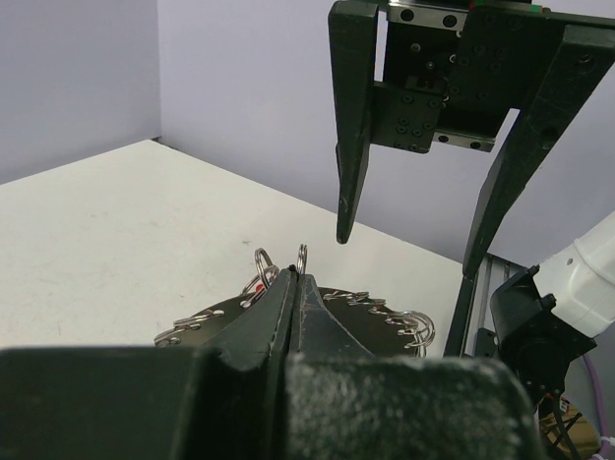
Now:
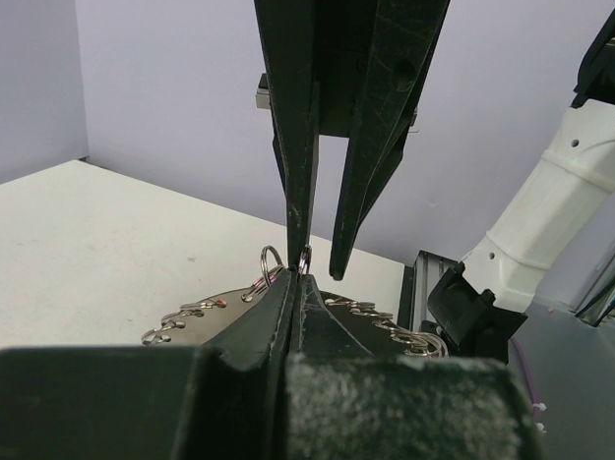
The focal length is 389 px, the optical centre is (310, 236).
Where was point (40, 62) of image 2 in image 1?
[122, 46]
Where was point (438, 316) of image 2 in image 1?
[497, 324]
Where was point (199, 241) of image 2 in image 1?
[255, 225]
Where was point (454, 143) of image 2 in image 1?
hidden
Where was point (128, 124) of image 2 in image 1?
[197, 107]
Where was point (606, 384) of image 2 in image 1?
out of view
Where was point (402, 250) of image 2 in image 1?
[464, 250]
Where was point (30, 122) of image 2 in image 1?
[110, 102]
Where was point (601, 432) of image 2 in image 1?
out of view
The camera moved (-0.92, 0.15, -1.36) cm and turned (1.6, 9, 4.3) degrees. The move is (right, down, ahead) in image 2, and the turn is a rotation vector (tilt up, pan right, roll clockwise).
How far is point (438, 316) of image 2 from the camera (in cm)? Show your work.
Match in image 1: (497, 324)
Lens distortion: small
With the camera's turn undone = (497, 324) rotated by (-1.6, -9, -4.3) degrees = (433, 318)
Parallax in x = 433 - 438 = -5 px, too small to triangulate
Depth by eye ≈ 41.5 cm
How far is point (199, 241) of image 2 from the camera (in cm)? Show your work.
Match in image 1: (255, 225)
Lens distortion: small
With the camera's turn undone = (255, 225) rotated by (-1.6, -9, -4.3) degrees = (191, 242)
Parallax in x = 191 - 199 = -8 px, too small to triangulate
Depth by eye ≈ 63.0 cm
